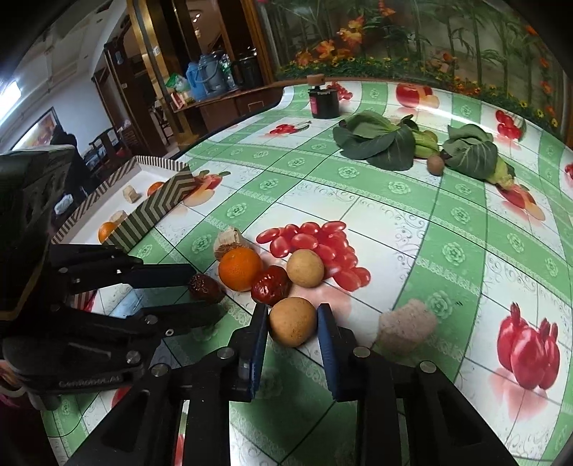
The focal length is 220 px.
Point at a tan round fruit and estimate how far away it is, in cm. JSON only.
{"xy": [293, 316], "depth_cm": 10.8}
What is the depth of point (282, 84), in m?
1.026
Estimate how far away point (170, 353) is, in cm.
13.0
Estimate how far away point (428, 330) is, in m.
0.090
